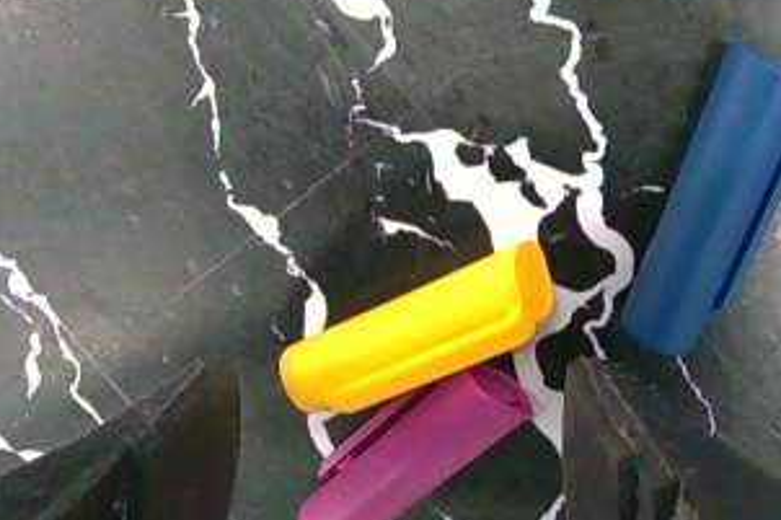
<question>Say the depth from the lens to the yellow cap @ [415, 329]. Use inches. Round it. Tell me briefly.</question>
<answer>6 inches.</answer>
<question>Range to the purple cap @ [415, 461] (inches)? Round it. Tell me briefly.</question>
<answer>6 inches, roughly.</answer>
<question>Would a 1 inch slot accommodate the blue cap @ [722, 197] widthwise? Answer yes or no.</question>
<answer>Yes</answer>
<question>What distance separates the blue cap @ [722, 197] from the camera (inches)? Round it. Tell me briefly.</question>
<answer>Roughly 5 inches.</answer>
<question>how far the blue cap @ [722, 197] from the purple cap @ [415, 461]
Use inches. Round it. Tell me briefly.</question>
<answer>About 2 inches, straight-line.</answer>
